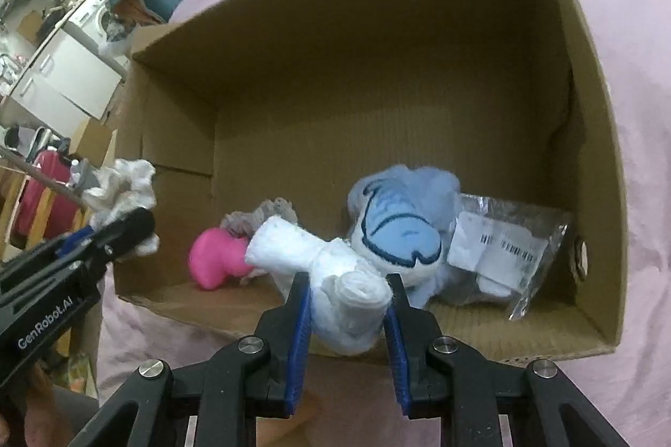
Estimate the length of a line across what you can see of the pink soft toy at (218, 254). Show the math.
True size ≈ 3.7 cm
Edge pixels: (207, 230), (228, 277)
Apparent size = √((228 - 207)² + (277 - 230)²) = 51 px
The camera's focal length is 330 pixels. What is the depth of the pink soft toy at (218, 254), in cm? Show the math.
Distance from the camera = focal length · true size / apparent size = 330 · 3.7 / 51 = 23.9 cm
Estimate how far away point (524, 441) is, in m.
0.053
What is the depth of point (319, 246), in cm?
12.9
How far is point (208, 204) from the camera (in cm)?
27.4
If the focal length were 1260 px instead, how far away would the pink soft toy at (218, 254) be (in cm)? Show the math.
Distance from the camera = focal length · true size / apparent size = 1260 · 3.7 / 51 = 91.4 cm
